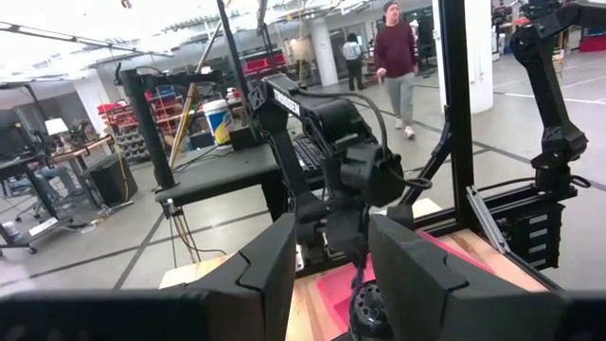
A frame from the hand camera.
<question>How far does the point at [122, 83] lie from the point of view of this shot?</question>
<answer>Roughly 94.2 cm from the viewpoint.</answer>
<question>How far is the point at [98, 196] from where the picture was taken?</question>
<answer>About 395.3 cm from the camera.</answer>
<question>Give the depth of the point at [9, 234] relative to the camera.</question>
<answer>It's roughly 332.8 cm from the lens.</answer>
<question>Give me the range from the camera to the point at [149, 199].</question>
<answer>I'd estimate 399.5 cm.</answer>
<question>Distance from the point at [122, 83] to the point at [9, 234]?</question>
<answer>370.7 cm</answer>
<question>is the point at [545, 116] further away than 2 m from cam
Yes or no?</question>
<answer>No.</answer>
